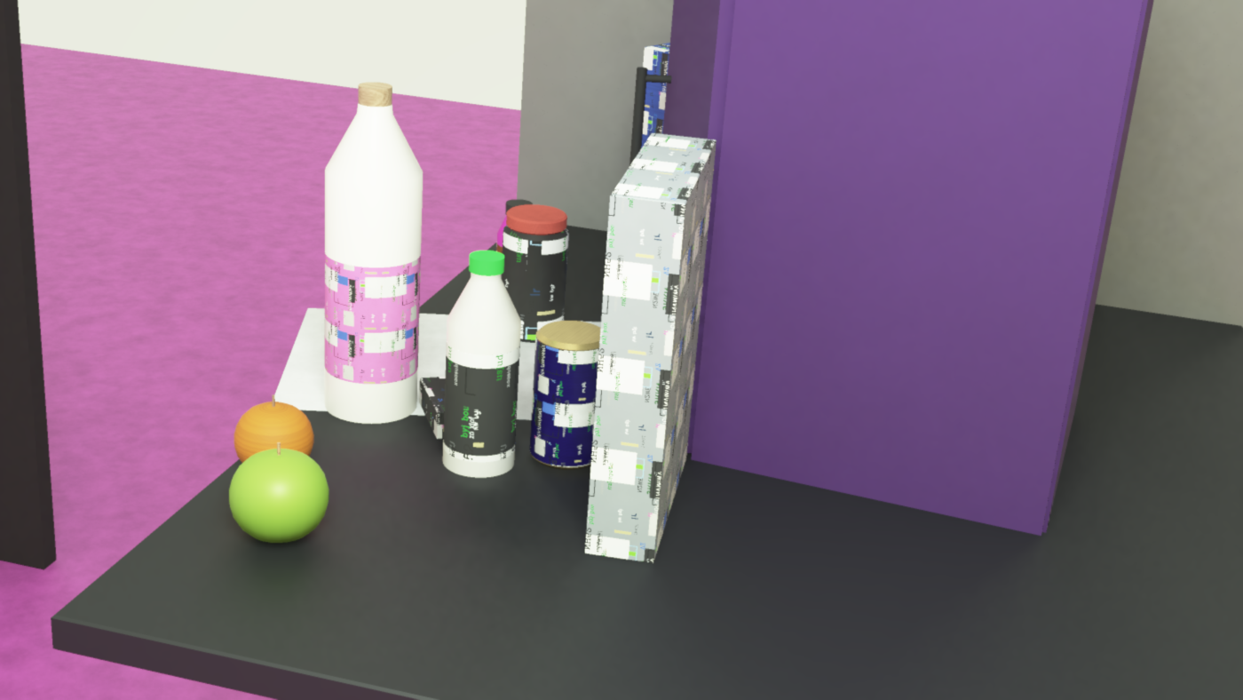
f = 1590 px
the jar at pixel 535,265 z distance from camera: 167 cm
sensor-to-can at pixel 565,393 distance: 140 cm
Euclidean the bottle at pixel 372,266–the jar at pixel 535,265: 27 cm
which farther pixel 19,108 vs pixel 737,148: pixel 19,108
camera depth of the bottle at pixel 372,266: 144 cm
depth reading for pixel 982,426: 136 cm
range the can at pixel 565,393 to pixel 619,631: 28 cm
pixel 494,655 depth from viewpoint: 114 cm
